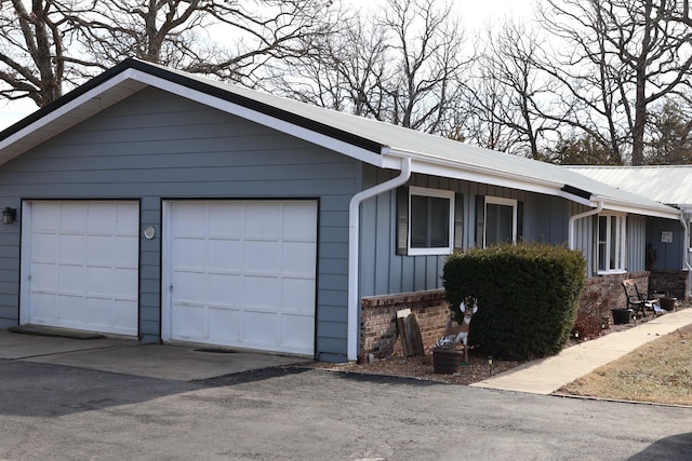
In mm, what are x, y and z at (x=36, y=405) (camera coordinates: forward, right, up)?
(8203, -3025, -1711)

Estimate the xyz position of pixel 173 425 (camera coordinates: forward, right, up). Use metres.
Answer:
(7.47, -1.53, -1.74)

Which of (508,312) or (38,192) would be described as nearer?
(508,312)

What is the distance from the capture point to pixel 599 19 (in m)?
39.3

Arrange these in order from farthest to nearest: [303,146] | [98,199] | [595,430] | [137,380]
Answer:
[98,199]
[303,146]
[137,380]
[595,430]

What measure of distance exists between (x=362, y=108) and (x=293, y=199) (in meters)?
28.7

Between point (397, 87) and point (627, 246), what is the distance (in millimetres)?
20507

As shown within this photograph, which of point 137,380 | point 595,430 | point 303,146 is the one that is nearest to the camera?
point 595,430

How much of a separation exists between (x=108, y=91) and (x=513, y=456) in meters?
8.55

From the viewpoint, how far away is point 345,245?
11.0 metres

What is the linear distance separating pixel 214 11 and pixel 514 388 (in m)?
22.0

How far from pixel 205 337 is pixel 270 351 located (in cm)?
121

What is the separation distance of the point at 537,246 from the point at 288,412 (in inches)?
210

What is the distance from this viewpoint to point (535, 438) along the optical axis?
7.23 meters

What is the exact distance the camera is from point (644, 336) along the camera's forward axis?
48.8 ft

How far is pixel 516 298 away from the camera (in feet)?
37.2

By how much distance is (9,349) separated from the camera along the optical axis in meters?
12.0

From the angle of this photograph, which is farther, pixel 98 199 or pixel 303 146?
pixel 98 199

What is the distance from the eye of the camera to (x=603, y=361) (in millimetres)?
11781

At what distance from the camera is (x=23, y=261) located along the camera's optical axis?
14.3 m

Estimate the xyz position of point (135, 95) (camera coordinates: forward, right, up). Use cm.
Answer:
(1286, -322, 207)

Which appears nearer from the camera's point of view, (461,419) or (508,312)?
(461,419)

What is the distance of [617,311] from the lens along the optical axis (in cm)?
1723
